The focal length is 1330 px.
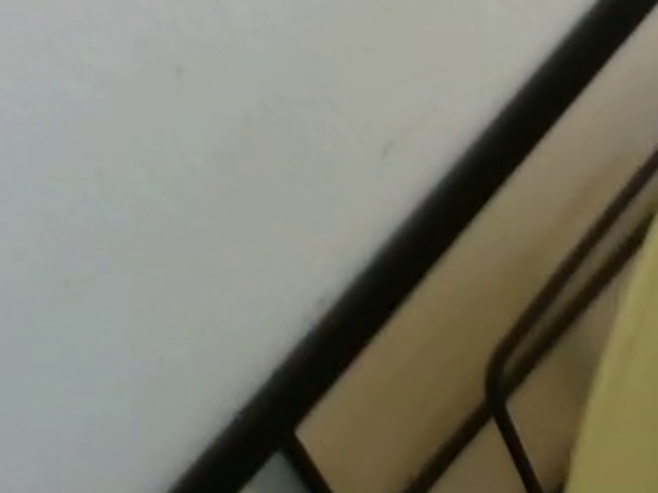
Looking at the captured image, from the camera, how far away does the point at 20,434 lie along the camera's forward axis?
207mm

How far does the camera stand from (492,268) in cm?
27.9

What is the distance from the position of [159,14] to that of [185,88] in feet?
0.043

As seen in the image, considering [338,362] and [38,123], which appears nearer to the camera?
[38,123]

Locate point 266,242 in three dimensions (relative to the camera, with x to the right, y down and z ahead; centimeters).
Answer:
(-1.1, -0.1, 23.1)

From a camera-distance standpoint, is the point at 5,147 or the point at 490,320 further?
the point at 490,320

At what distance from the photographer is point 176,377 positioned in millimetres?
227

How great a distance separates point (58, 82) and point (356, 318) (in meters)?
0.085

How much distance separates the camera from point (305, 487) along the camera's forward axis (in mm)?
262

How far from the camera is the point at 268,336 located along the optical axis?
0.784ft

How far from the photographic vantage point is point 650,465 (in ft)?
0.497

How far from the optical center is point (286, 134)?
225 mm

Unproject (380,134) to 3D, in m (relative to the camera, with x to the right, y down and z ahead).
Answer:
(0.009, -0.020, 0.242)

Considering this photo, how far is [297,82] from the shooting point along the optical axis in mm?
223

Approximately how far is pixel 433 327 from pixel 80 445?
0.278ft

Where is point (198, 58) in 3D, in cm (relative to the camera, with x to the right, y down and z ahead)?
(-2.0, -2.9, 20.7)

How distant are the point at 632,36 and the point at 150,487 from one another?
0.136 meters

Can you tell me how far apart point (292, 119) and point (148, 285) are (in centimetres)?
3.7

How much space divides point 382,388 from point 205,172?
72mm

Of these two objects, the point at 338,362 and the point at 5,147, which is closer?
the point at 5,147

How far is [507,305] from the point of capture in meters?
0.288
